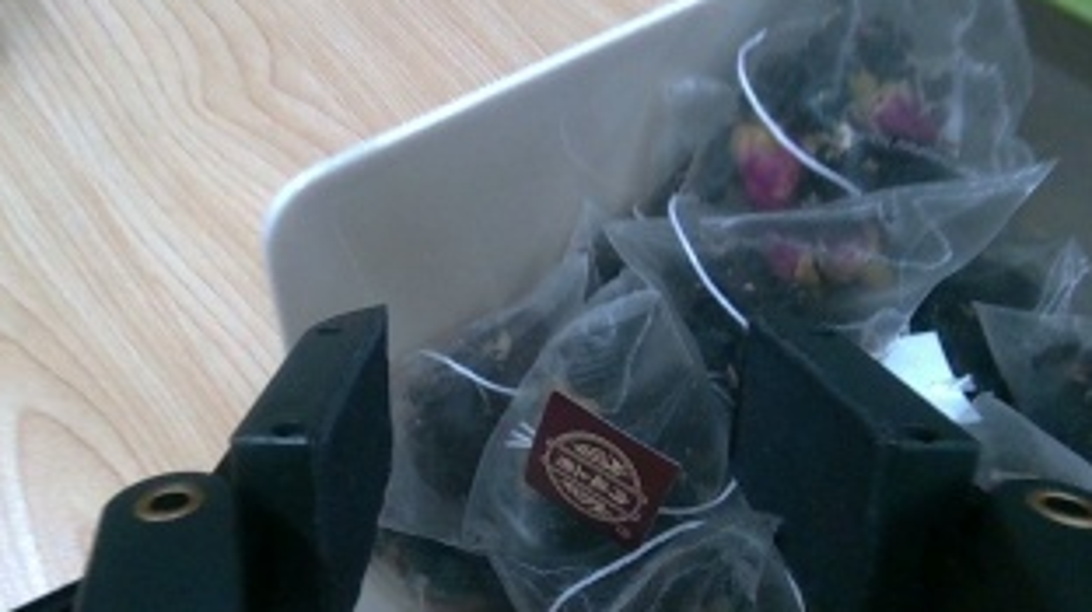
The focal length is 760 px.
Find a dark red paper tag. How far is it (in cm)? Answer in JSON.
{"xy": [596, 470], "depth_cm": 10.6}
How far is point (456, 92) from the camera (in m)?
0.283
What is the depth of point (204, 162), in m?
0.253
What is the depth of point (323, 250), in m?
0.109
